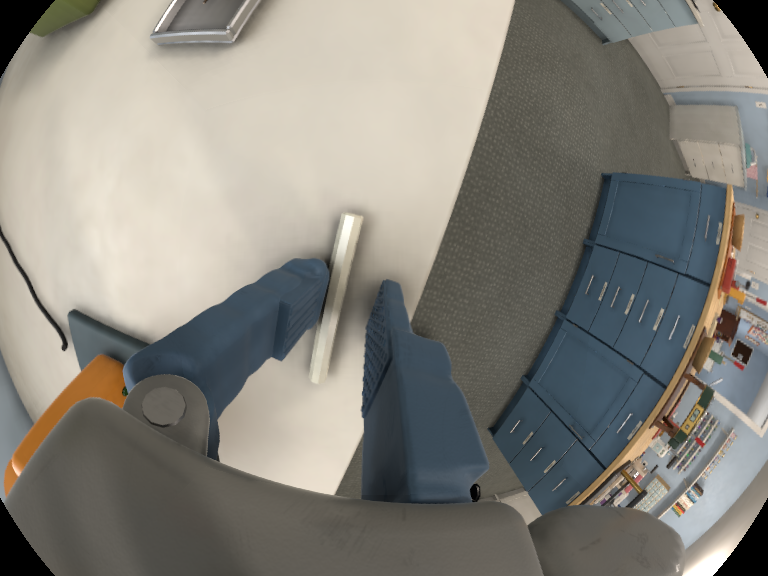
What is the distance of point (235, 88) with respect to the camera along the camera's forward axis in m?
0.09

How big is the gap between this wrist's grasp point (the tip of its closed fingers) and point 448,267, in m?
1.00

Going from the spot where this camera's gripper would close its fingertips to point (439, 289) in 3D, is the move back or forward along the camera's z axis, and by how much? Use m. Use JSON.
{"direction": "forward", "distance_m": 0.985}

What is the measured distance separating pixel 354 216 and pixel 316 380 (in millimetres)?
96

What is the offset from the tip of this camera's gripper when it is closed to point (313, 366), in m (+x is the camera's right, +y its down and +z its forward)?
(-0.035, 0.037, 0.000)

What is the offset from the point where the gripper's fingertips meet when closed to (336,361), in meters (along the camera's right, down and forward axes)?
(-0.023, 0.037, 0.013)

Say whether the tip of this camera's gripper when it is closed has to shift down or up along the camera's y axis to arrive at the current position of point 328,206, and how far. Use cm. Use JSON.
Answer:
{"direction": "up", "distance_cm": 5.0}

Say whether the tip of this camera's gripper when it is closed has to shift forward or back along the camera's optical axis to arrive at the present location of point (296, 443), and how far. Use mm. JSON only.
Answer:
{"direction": "forward", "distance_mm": 32}

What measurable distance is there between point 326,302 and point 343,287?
0.039ft

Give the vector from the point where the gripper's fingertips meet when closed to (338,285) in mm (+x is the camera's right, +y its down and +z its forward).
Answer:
(-17, -10, -14)

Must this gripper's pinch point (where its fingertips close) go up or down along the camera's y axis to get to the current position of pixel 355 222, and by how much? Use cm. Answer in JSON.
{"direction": "up", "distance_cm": 4.0}

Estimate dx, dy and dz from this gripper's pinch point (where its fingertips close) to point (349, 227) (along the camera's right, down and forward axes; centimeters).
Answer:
(-1.0, -3.7, -2.3)

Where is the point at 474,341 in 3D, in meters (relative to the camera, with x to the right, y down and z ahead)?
(0.460, 0.272, 1.269)

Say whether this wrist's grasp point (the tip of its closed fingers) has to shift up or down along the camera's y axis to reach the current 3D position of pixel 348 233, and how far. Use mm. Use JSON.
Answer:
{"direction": "up", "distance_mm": 34}

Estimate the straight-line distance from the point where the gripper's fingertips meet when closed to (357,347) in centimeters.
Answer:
3.2

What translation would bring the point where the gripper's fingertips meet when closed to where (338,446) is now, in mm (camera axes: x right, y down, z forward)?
(-31, 120, 41)

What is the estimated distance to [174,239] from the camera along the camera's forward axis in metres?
0.11

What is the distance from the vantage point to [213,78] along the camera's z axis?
8.8cm

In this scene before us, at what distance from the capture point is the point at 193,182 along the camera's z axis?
10.6cm
